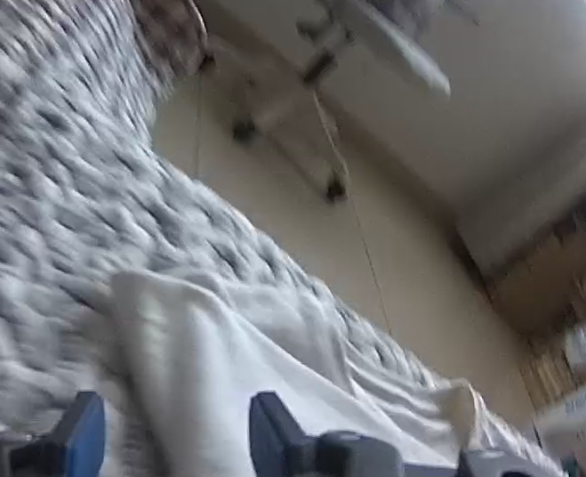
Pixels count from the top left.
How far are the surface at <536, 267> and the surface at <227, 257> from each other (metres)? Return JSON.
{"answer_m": 2.37}
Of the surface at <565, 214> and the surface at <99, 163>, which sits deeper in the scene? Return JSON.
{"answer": "surface at <565, 214>"}
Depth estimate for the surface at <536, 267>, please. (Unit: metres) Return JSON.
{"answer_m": 2.47}
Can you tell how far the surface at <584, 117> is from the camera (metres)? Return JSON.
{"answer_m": 2.53}
